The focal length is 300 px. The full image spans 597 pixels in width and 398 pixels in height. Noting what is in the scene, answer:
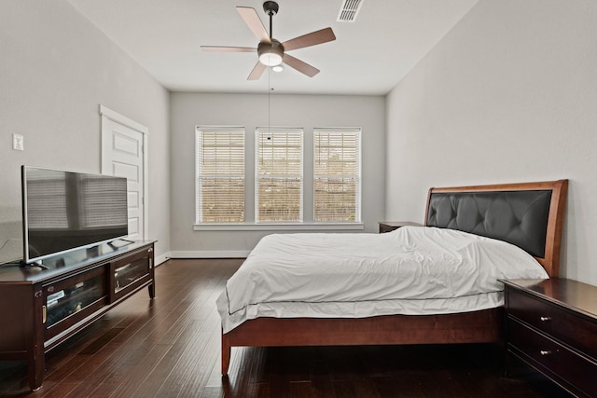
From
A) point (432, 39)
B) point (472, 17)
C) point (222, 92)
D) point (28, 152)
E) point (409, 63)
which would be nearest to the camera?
point (28, 152)

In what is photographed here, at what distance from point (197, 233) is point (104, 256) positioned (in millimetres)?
2828

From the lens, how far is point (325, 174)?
541 centimetres

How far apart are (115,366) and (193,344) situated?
1.69 ft

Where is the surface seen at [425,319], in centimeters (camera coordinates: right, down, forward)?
(82, 77, 192)

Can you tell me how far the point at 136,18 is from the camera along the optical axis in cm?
305

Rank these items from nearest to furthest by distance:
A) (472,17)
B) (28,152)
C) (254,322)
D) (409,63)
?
(254,322) < (28,152) < (472,17) < (409,63)

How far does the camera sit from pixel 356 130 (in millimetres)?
5434

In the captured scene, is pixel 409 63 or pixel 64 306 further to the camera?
pixel 409 63

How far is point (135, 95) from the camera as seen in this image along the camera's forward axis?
407 centimetres

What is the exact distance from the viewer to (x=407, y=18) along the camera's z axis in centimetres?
301

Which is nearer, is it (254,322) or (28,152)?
(254,322)

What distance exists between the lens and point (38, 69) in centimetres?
248

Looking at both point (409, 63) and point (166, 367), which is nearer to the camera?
point (166, 367)

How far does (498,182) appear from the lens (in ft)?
8.40

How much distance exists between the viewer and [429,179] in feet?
12.4

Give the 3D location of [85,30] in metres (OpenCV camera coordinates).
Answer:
(-2.18, -1.73, 3.06)

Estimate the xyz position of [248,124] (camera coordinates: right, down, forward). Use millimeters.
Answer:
(-882, -1319, 5281)

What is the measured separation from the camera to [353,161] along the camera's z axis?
18.0 feet

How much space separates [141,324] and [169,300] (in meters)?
0.59

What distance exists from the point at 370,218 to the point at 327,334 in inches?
147

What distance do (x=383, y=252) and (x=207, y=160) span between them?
153 inches

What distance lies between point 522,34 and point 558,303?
77.9 inches
